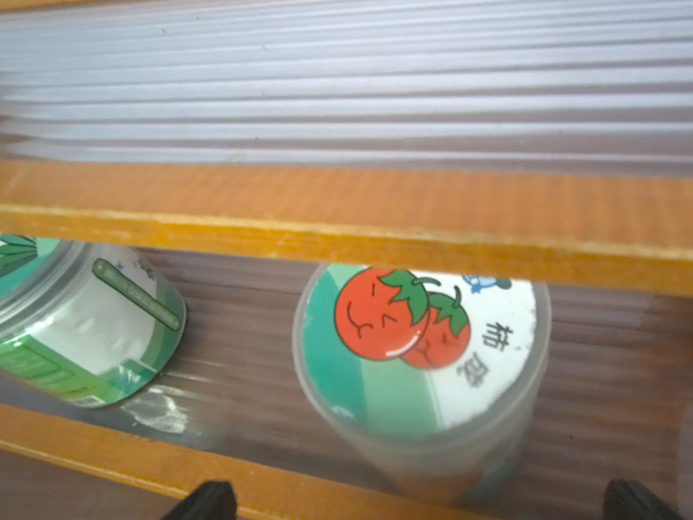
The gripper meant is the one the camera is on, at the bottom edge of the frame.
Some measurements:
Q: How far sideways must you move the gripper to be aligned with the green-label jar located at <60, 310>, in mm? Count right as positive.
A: -156
